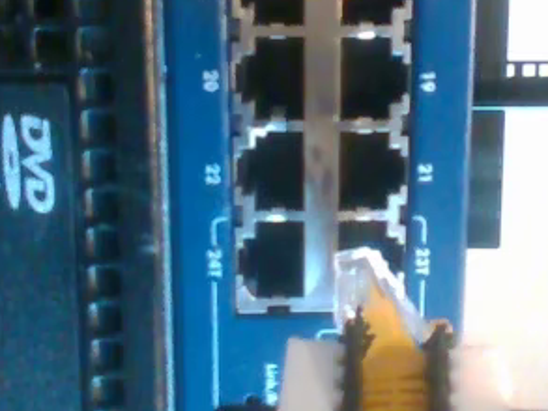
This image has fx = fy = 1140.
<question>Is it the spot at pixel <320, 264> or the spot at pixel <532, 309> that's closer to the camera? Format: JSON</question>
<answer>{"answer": "spot at pixel <320, 264>"}</answer>
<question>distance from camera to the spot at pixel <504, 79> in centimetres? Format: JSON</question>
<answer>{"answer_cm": 88.2}</answer>
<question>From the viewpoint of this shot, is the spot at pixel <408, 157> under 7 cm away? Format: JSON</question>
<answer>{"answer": false}</answer>
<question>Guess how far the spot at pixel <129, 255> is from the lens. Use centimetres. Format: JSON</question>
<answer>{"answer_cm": 16.0}</answer>
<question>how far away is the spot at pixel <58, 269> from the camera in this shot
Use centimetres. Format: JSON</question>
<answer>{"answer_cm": 16.0}</answer>
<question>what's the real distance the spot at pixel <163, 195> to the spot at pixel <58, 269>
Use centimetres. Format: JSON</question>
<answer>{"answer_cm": 1.7}</answer>
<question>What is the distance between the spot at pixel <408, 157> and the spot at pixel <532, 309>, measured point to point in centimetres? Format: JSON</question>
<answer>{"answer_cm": 288.6}</answer>
